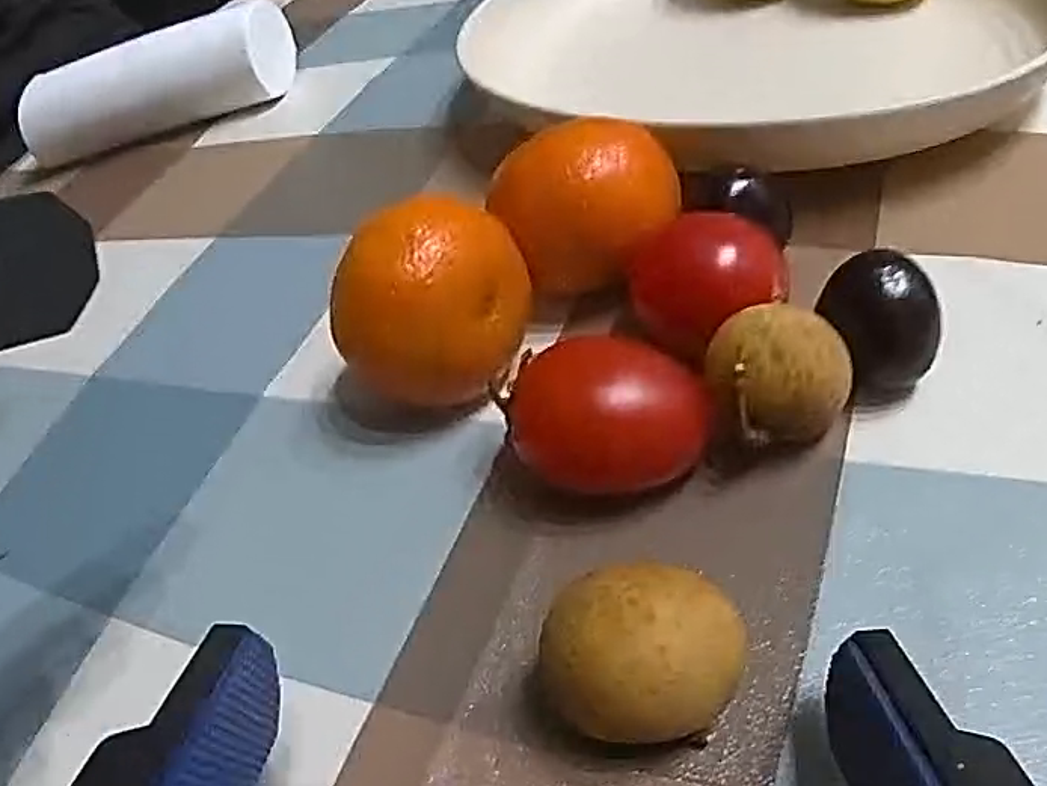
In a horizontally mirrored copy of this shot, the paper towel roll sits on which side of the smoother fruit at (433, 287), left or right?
Right.
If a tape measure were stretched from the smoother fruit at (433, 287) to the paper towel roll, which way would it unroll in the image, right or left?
Left.
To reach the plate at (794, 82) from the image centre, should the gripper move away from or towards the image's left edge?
Away from.
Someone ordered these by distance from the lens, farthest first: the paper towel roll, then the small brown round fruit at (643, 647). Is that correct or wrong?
Correct.
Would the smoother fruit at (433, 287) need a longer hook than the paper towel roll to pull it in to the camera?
No.
